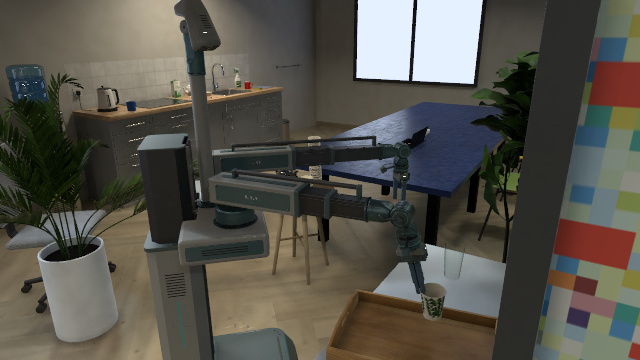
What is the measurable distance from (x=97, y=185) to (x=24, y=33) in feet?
4.893

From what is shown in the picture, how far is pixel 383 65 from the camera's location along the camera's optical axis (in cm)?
690.5

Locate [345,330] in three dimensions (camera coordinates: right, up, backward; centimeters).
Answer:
(7.9, -46.5, -130.8)

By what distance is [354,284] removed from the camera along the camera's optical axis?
9.372ft

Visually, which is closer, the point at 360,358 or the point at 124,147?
the point at 360,358

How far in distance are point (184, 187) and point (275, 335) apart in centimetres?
92.7

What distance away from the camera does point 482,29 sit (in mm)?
5944

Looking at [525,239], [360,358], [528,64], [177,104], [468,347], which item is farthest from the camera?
[177,104]

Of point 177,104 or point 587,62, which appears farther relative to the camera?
point 177,104

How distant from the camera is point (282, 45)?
6697mm

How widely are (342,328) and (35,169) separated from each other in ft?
5.484

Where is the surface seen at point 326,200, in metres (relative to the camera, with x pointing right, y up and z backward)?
(0.019, -0.060, -1.239)

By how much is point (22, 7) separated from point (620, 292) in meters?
4.563

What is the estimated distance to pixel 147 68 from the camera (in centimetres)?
474.8

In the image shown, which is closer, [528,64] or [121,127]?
[528,64]

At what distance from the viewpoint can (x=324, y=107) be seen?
25.401 feet

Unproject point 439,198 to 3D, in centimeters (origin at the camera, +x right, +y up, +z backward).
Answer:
(80.0, -12.4, -283.2)

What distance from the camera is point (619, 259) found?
614mm

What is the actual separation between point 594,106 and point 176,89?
4.922 meters

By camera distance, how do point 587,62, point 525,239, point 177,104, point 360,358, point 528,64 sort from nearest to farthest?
point 587,62 < point 525,239 < point 360,358 < point 528,64 < point 177,104

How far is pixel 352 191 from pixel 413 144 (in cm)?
134.4

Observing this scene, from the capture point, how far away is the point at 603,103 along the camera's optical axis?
0.572 m

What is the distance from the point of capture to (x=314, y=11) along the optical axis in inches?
286.40
